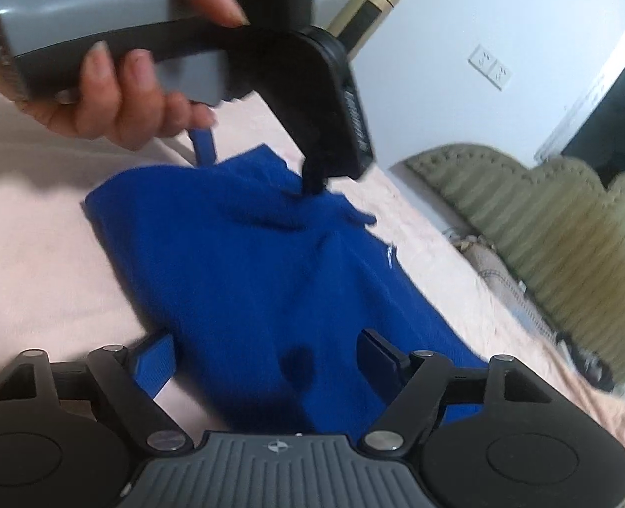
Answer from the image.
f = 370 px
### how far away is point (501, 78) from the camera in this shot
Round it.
1.21 metres

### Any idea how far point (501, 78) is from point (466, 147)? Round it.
0.33 metres

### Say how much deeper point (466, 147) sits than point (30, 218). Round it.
1.16 metres

